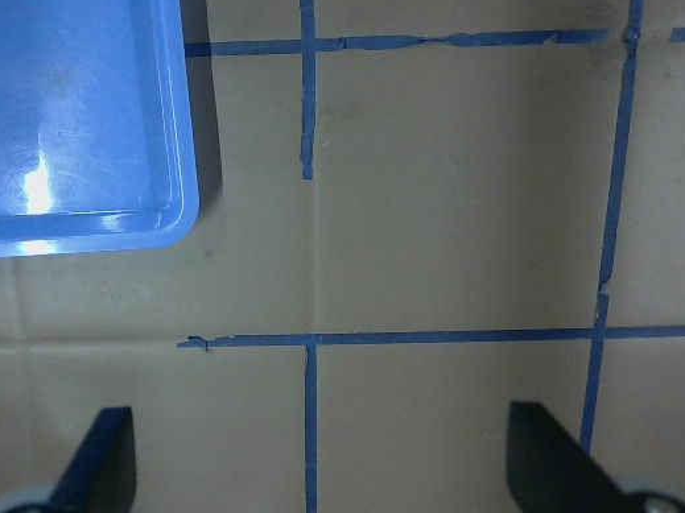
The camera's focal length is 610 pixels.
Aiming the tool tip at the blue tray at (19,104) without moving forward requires 20.7 centimeters left and 9.9 centimeters up.
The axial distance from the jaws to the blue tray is 31.8 centimeters.
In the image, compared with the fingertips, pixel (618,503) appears lower.
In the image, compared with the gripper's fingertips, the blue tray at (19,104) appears higher.
